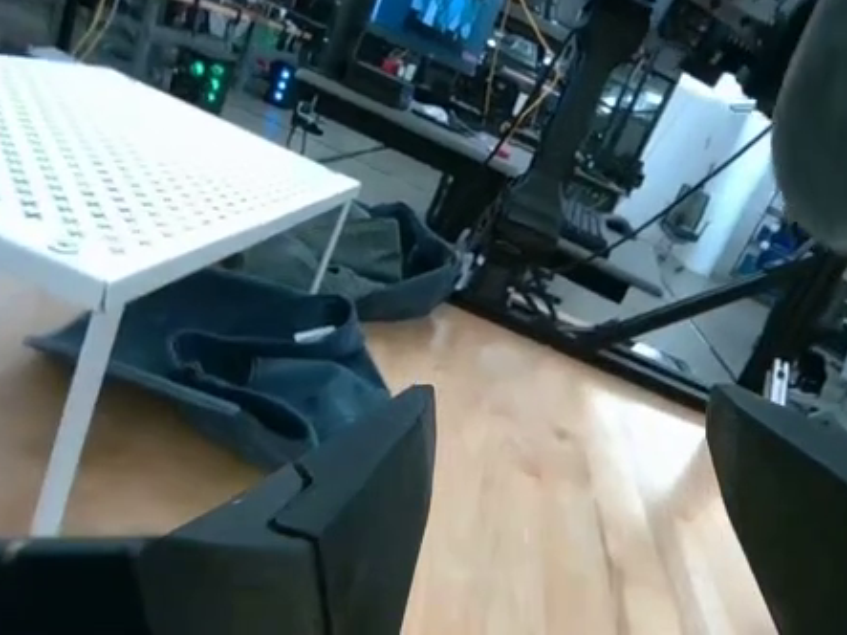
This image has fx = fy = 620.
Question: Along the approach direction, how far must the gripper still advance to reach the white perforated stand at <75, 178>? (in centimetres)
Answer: 18.1

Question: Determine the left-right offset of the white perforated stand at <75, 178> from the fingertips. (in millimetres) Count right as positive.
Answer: -208

